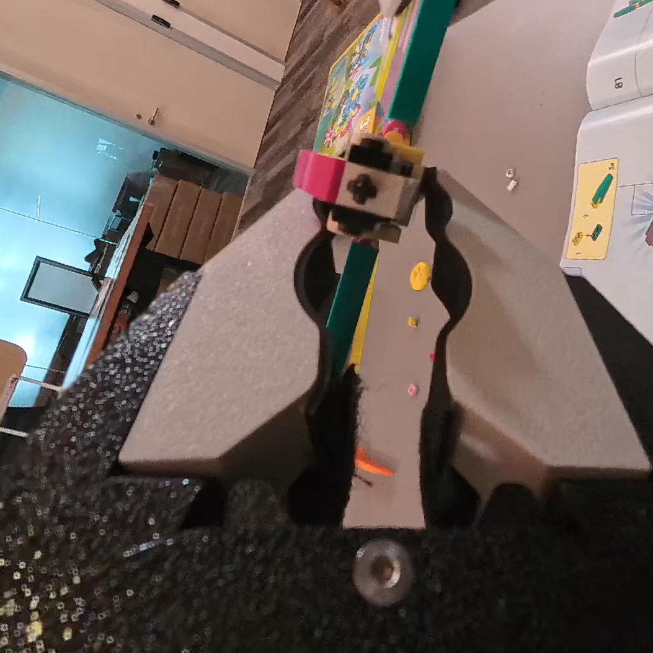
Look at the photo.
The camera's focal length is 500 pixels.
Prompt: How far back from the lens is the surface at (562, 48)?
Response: roughly 40.0cm

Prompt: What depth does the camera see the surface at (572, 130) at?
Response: roughly 37.3cm

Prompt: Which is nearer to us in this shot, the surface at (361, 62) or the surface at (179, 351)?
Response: the surface at (179, 351)

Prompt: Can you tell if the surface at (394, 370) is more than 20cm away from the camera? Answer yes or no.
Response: yes

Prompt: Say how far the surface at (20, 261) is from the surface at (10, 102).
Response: roughly 116.0cm

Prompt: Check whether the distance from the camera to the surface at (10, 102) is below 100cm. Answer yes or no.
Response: no

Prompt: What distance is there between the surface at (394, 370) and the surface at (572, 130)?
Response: roughly 28.8cm

